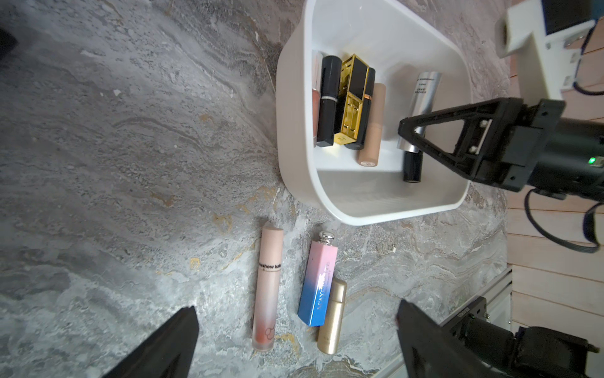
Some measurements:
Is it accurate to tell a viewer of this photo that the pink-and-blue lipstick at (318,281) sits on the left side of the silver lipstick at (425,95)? yes
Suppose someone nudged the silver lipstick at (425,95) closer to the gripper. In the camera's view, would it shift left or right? left
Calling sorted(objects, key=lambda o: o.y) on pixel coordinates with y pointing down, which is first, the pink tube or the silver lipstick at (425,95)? the silver lipstick
